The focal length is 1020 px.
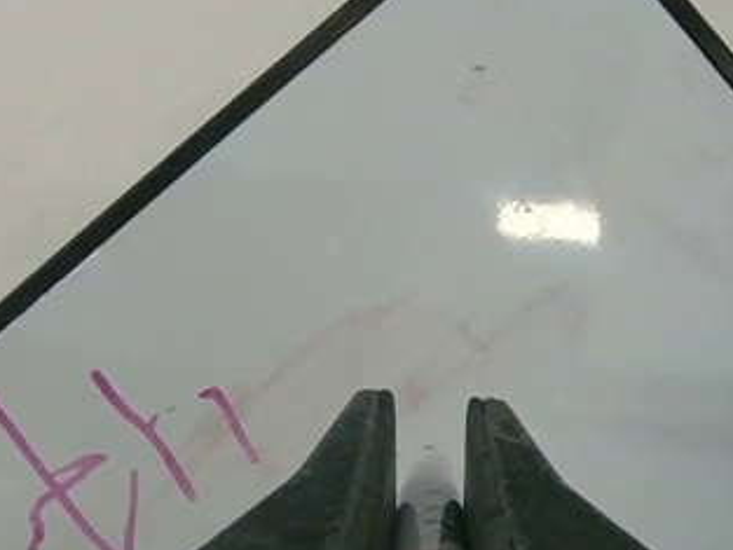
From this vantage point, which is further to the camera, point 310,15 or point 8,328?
point 310,15

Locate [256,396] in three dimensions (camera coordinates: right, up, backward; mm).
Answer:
(-27, -31, -262)

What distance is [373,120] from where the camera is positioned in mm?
251

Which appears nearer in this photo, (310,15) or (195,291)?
(195,291)

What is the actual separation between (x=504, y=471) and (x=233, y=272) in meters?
0.161

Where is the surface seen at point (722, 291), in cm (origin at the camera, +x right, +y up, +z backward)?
(9.0, -0.4, -25.1)

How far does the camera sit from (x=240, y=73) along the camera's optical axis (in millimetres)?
514

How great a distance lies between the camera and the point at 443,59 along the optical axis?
247 mm

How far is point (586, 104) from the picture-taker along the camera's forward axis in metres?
0.246

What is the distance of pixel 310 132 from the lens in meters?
0.252

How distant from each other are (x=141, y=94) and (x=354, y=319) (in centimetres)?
31.3

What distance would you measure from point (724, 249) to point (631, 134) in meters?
0.038

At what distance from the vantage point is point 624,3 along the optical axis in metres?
0.243

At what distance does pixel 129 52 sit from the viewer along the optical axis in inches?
21.57

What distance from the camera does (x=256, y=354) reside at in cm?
26.0

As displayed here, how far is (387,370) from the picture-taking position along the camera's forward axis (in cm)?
25.8

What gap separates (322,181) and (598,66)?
73 mm

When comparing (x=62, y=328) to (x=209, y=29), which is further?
(x=209, y=29)

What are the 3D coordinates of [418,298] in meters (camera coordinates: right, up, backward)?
(0.014, -0.006, -0.256)

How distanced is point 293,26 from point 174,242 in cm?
28.0
